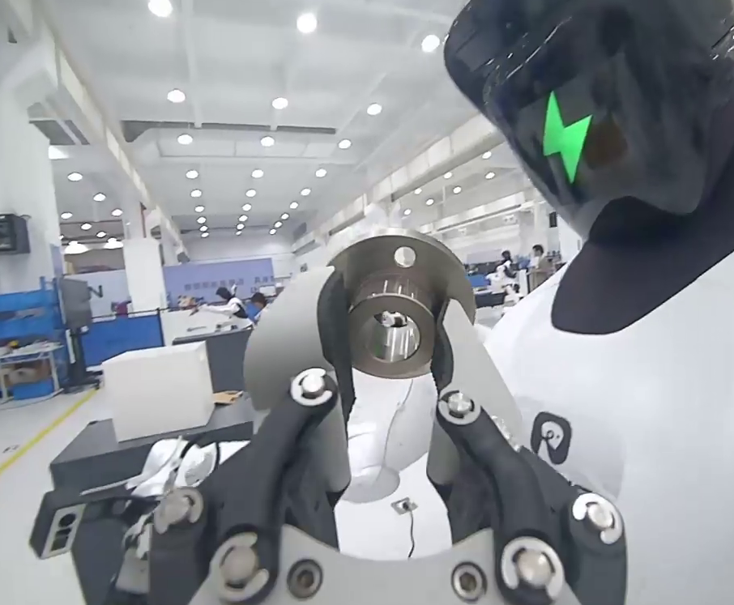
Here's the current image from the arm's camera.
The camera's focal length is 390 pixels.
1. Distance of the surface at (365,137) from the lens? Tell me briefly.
Close to 24.9 ft.
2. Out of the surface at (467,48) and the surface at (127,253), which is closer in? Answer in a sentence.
The surface at (467,48) is nearer.
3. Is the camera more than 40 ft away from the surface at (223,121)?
No.
